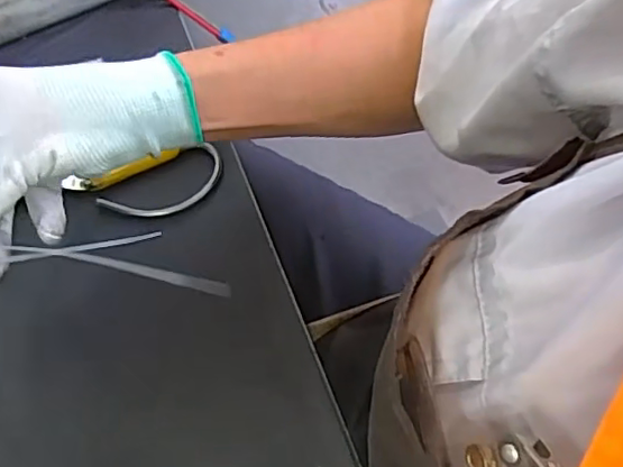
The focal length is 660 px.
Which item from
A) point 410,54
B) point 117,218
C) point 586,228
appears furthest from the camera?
point 117,218

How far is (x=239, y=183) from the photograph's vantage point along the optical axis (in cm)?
46.1

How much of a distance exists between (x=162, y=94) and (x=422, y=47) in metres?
0.15

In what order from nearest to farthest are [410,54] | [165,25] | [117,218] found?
[410,54]
[117,218]
[165,25]

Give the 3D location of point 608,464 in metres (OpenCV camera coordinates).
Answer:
(0.081, 0.063, 0.187)

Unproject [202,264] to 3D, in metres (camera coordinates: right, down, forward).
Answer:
(-0.073, 0.020, 0.437)

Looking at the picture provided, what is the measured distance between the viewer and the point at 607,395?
0.667 feet

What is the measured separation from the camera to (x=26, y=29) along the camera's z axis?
0.49 metres

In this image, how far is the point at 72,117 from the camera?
0.33m

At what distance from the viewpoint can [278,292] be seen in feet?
1.41

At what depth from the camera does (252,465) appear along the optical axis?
0.39 m

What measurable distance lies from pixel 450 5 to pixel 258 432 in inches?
10.49

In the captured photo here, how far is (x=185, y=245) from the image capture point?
1.449ft

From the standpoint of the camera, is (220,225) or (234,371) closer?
(234,371)

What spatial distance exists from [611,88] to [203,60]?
0.692 feet

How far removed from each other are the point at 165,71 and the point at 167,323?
0.16 meters

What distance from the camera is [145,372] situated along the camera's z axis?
0.40 m

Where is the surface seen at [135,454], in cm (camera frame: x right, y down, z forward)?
(-10.5, 13.0, 38.6)

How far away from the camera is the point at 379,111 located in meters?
0.40

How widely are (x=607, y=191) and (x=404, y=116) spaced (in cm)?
21.1

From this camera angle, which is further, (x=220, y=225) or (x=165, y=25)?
(x=165, y=25)

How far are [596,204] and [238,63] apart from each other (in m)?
0.21
